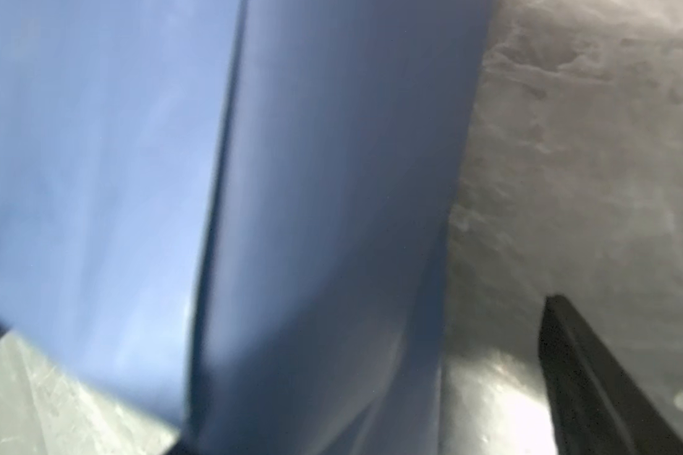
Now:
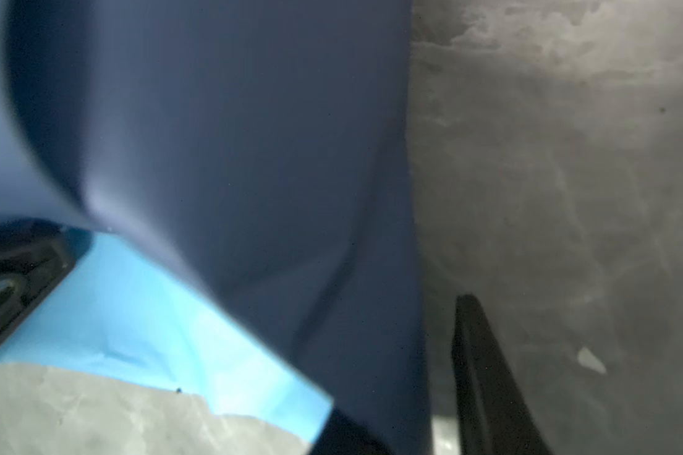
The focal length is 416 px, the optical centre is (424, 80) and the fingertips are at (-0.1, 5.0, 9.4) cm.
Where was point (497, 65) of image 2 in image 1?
[607, 97]
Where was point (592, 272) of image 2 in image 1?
out of view
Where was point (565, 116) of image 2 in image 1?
[680, 158]
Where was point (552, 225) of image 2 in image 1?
[657, 266]
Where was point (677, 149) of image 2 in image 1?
out of view
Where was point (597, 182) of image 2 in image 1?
out of view
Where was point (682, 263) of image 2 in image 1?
out of view
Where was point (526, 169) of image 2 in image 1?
[633, 206]
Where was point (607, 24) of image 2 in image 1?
out of view
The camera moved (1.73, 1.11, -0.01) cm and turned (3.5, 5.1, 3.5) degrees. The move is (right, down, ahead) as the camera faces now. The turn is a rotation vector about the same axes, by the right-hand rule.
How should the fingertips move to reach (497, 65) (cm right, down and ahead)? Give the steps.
Same point in image 1: (607, 97)
Lens distortion: small
Corrected for the turn = (607, 97) rotated by (-3.5, -5.1, -3.5) degrees = (566, 112)
Disparity in x = 566 − 497 = 69 px
Pixels from centre = 566 − 424 = 142 px
Depth = (focal length × move right − pixels from centre × move ahead) ÷ disparity = (416 × 1.73 − 142 × (-0.01)) ÷ 69 = (719.68 − (-1.42)) ÷ 69 = 721.1 ÷ 69 = 10.5 cm
Right of the camera = (x − centre x) × depth ÷ focal length = (497 − 424) × 10.5 ÷ 416 = 1.8 cm
Down from the camera = (y − centre y) × depth ÷ focal length = (65 − 80) × 10.5 ÷ 416 = -0.4 cm
Offset = (right, down, depth) − fingertips = (1.8, -0.4, 10.5) − (-0.1, 5.0, 9.4) = (1.9, -5.4, 1.1) cm
Would the fingertips close on that exact spot? no
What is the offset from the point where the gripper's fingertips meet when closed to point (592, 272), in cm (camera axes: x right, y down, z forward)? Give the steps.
Same point in image 1: out of view, so can't triangulate
Estimated depth ≈ 9.3 cm
Right of the camera ≈ 3.8 cm
Down from the camera ≈ 4.1 cm
Offset = (right, down, depth) − fingertips = (3.8, 4.1, 9.3) − (-0.1, 5.0, 9.4) = (3.9, -0.9, -0.1) cm
Would the fingertips close on that exact spot? maybe
